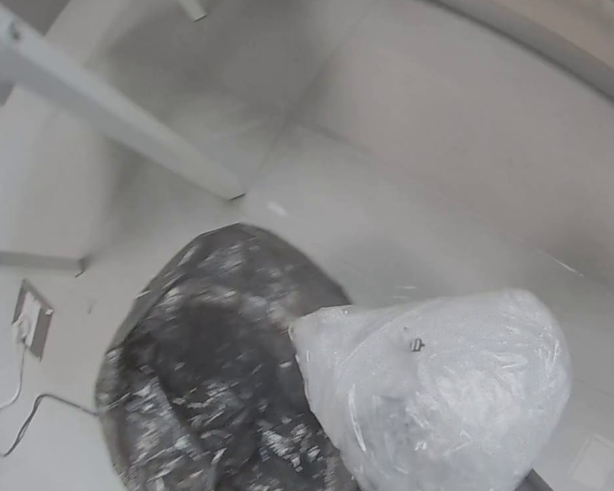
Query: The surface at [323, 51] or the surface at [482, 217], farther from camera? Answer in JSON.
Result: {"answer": "surface at [323, 51]"}
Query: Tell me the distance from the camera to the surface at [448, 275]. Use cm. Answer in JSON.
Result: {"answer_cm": 43.3}
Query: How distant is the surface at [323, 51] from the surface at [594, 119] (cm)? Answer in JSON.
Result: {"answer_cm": 45.5}
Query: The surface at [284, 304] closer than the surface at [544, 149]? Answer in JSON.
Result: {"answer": true}
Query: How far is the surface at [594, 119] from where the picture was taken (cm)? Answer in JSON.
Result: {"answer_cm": 40.1}
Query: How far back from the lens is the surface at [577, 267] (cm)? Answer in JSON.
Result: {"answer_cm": 38.3}
